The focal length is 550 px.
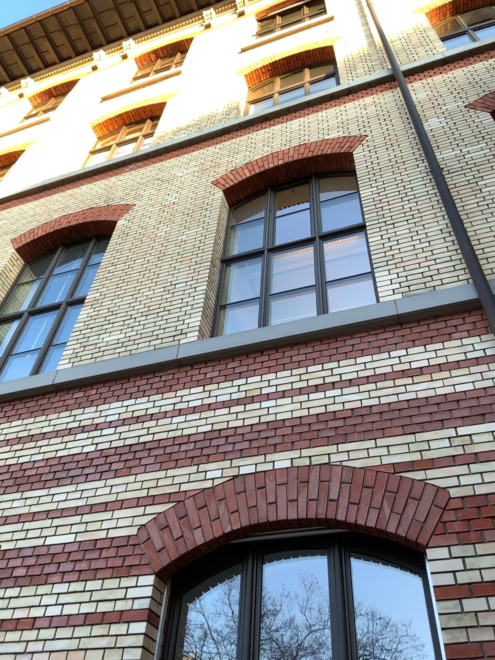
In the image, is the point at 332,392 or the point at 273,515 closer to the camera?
the point at 273,515

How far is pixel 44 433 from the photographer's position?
4.86 m

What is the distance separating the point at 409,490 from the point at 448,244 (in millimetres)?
2316

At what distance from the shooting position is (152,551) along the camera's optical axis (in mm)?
3697

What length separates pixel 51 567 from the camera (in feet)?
12.6

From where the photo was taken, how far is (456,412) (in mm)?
3631

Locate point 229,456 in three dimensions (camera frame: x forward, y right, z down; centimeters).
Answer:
(403, -12, 97)

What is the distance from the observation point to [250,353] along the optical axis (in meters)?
4.74

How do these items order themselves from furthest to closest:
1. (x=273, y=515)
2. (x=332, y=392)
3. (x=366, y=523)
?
(x=332, y=392) → (x=273, y=515) → (x=366, y=523)

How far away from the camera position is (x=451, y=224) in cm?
483

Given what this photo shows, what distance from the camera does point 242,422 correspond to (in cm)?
423

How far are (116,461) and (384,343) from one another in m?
2.32

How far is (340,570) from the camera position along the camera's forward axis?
335 cm

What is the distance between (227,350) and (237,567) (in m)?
1.79

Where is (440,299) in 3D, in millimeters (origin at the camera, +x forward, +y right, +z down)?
(4309, 1527, -193)

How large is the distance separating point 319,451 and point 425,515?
829 millimetres

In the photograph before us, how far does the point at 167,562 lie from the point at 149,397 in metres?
1.51

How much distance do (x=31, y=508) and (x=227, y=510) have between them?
1.67 meters

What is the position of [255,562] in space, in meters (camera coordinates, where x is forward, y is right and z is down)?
(3.59, 0.06, 1.56)

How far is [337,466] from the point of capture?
3.66m

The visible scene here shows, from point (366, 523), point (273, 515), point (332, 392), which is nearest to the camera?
point (366, 523)

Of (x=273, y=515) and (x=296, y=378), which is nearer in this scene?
(x=273, y=515)
